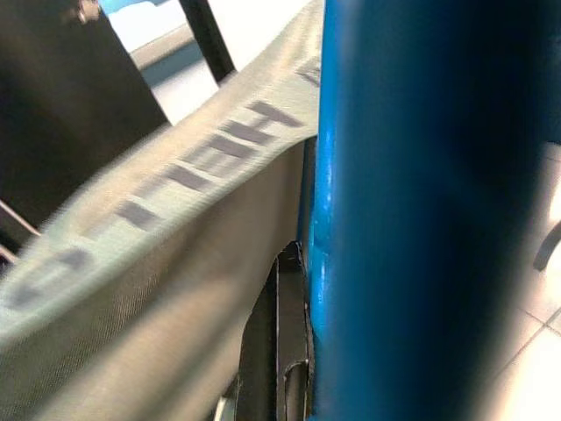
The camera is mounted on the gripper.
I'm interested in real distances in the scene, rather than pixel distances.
Input: Kindly provide the distance between pixel (531, 372) and pixel (300, 337).
Output: 91.9 centimeters
Input: Compare the depth of pixel (551, 281) and pixel (304, 358). Which is farther?
Output: Pixel (551, 281) is deeper.
Input: Which is nearer to us in this shot, pixel (252, 396) or pixel (556, 405)?
Output: Pixel (252, 396) is in front.
